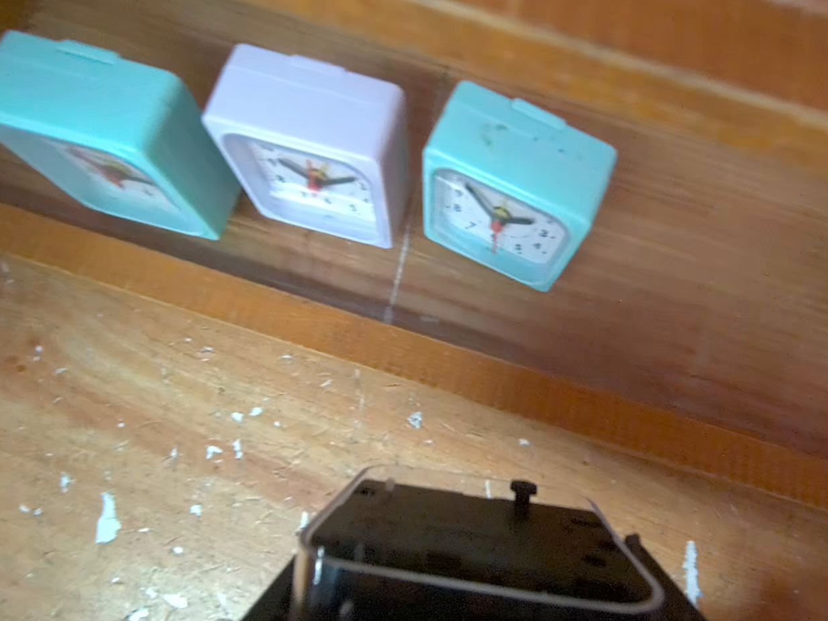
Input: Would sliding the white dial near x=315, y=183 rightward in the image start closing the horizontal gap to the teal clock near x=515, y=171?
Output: yes
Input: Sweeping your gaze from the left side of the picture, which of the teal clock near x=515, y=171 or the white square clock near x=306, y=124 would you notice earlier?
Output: the white square clock
